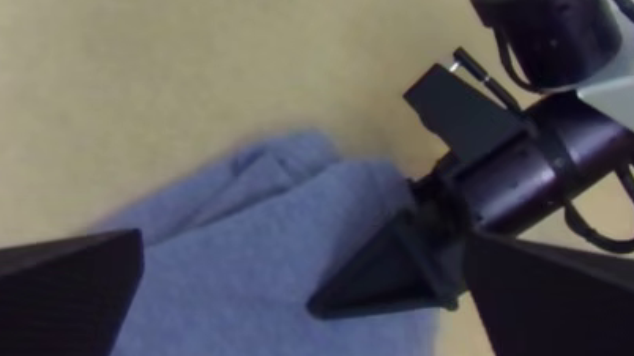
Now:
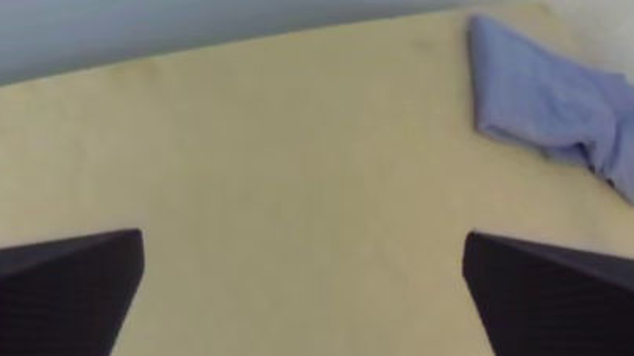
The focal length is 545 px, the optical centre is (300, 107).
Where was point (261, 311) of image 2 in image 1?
hidden
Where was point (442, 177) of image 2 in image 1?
[291, 42]
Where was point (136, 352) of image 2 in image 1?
out of view
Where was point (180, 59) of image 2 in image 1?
out of view
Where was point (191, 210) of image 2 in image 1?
out of view
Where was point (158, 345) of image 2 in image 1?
out of view
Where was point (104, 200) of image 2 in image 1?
out of view
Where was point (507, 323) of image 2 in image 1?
on the gripper
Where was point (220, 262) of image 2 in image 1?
out of view
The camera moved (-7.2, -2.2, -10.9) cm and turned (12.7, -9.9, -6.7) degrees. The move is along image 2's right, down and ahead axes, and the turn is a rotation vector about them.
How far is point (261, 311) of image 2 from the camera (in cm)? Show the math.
Match in image 1: hidden, so can't triangulate
Depth: about 36.9 cm
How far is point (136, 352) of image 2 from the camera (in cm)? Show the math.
Match in image 1: out of view, so can't triangulate
Depth: about 32.0 cm
